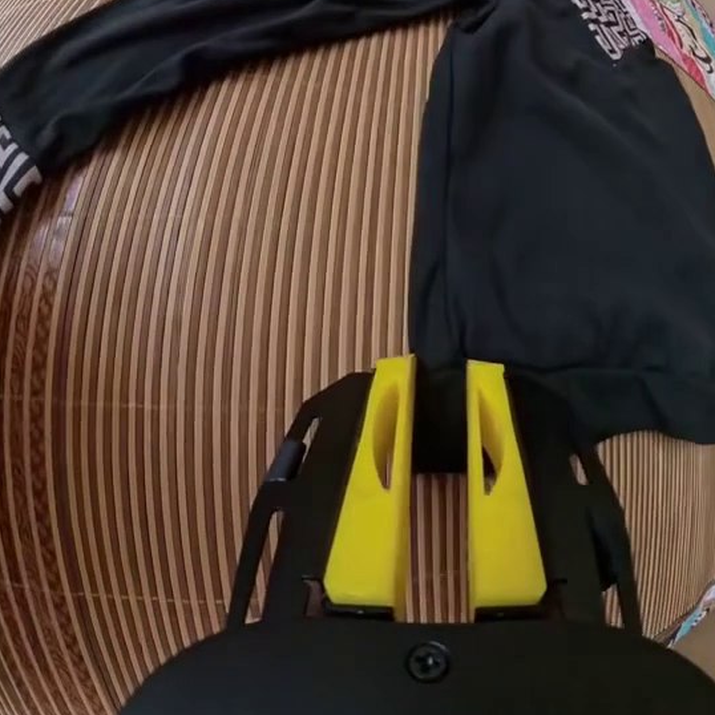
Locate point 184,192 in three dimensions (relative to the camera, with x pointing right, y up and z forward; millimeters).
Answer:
(-89, 80, 171)

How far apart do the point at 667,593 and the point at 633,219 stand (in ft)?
1.129

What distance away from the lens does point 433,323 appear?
186 mm

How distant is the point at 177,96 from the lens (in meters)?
0.173

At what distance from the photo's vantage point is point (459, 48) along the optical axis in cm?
20.4

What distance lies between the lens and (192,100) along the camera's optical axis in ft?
0.574

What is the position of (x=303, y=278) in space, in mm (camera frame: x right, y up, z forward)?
(-27, 38, 180)

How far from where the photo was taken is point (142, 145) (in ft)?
0.548

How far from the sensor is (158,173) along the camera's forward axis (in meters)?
0.168

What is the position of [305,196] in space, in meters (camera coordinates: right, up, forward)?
(-0.029, 0.082, 0.184)

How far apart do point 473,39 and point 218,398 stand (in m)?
0.285

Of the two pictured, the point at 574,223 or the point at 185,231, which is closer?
the point at 185,231

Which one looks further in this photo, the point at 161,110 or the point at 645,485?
the point at 645,485

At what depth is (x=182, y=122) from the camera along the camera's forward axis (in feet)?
0.569

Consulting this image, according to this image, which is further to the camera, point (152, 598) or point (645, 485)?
point (645, 485)

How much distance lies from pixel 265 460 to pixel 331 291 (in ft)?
0.276

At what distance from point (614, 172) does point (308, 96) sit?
239 mm

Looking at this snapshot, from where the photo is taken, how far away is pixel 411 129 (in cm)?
20.2

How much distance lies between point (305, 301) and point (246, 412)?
0.190 feet

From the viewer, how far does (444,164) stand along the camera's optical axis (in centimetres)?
19.7

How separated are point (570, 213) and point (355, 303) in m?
0.167
